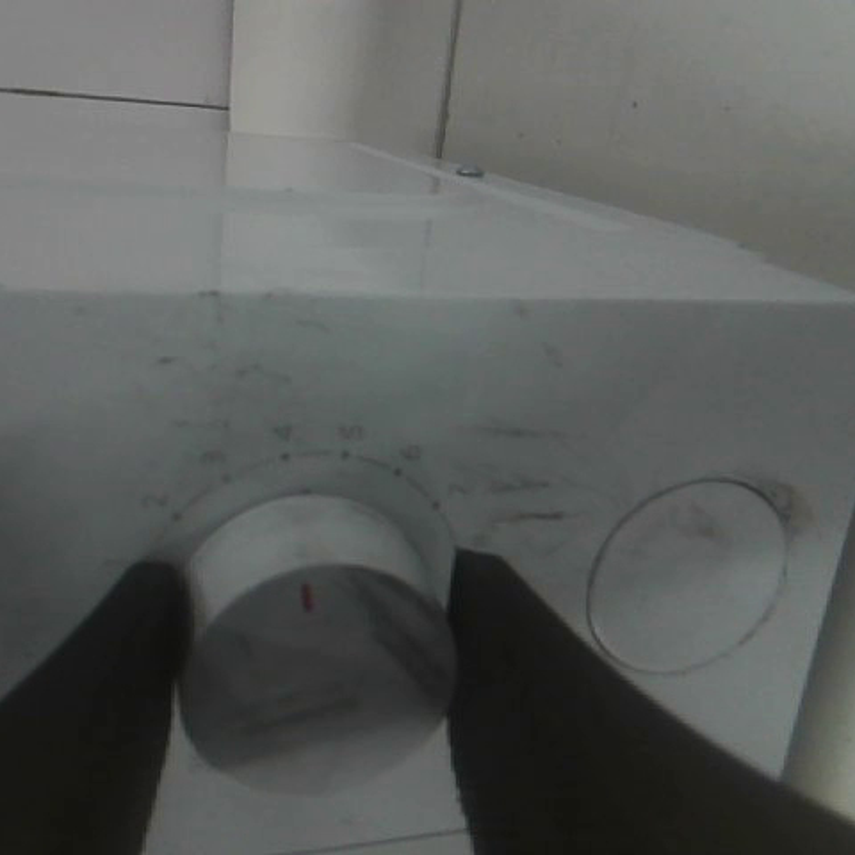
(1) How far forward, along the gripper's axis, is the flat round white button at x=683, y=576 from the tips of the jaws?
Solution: 0.020 metres
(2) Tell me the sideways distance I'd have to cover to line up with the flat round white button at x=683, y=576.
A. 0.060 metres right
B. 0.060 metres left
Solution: A. 0.060 metres right
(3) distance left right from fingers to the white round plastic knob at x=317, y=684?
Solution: 0.001 metres right
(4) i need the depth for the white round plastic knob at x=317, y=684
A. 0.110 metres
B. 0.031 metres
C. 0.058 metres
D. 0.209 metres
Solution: A. 0.110 metres
